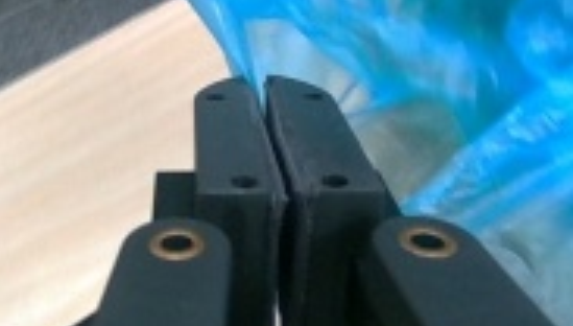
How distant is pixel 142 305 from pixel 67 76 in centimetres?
31.8

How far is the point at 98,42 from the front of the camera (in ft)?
1.24

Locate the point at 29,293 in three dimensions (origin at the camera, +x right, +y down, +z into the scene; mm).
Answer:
(-109, 55, 283)

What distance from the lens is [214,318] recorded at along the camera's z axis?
0.203 ft

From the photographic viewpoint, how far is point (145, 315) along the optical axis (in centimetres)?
6.2

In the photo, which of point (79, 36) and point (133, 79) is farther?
point (79, 36)

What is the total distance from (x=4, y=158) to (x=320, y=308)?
27.4cm

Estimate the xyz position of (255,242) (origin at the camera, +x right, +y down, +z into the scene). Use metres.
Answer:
(-0.004, 0.009, 0.082)

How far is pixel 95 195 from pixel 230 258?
0.856 ft

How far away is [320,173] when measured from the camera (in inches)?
3.33

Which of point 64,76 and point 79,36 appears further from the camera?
point 79,36

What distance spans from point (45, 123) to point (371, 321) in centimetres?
29.1

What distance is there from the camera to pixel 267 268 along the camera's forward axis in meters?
0.08

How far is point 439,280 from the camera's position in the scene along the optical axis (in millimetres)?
70

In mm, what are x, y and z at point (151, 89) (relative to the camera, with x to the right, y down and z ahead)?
(-74, -40, 364)

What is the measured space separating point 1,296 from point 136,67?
0.15 m

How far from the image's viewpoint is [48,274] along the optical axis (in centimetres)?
29.0

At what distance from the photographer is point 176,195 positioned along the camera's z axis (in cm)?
9.1

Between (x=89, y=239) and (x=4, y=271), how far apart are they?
0.04 meters

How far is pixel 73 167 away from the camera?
1.064 ft
